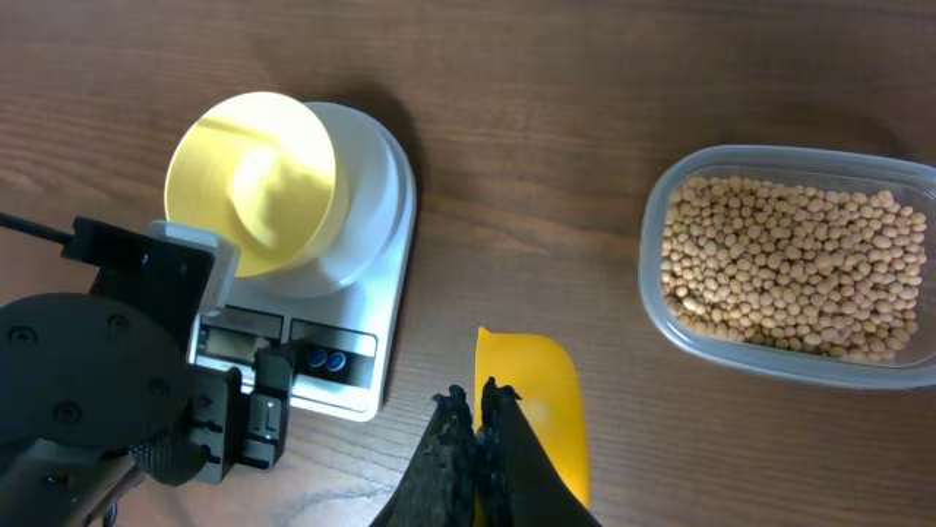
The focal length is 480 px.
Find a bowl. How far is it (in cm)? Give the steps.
Pixel: (255, 185)
Edges: (191, 126), (332, 240)
Apparent size = √((332 - 191)² + (240 - 126)²) = 181 px
Physical size ≈ 12.1 cm
Distance from the camera = focal length × physical size / apparent size = 480 × 12.1 / 181 = 32.1 cm
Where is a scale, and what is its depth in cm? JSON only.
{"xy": [326, 302], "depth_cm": 33.6}
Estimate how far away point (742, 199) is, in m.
0.268
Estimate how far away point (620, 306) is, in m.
0.324
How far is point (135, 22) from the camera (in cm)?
43.2
